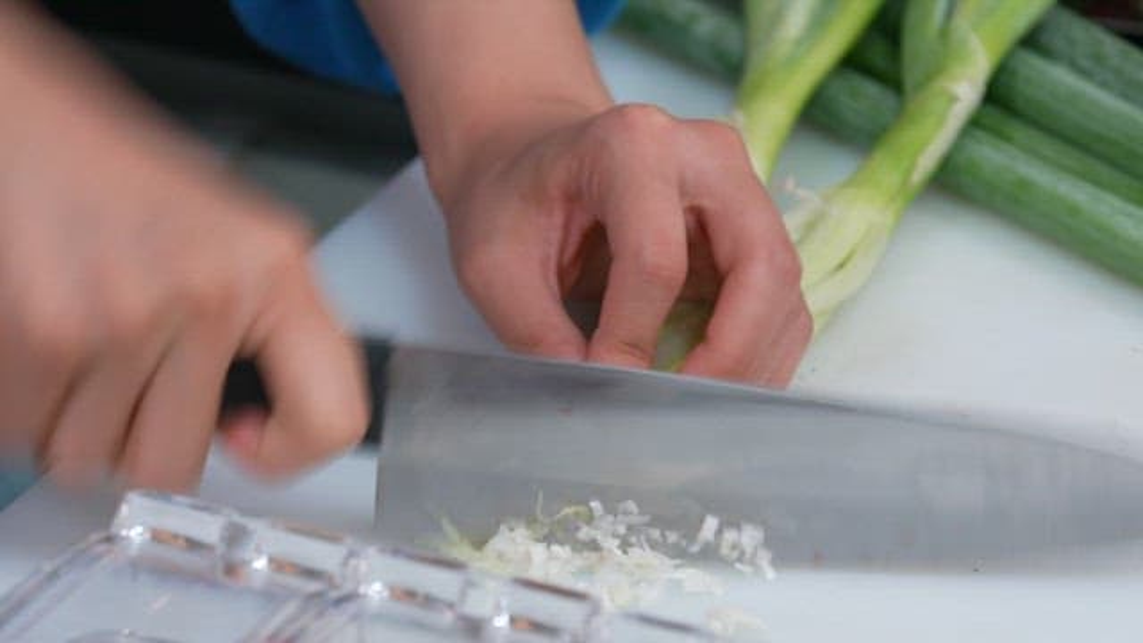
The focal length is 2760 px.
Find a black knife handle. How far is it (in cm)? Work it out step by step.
Location: (259, 399)
Edge pixels: (222, 390), (384, 381)
Span in pixels = √((384 - 222)² + (390 - 381)²) = 162 px
Physical span ≈ 4.3 cm
Depth = focal length × physical span / span in pixels = 2760 × 4.3 / 162 = 73.3 cm
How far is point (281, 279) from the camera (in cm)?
70.3
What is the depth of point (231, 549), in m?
0.709
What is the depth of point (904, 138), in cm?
98.9
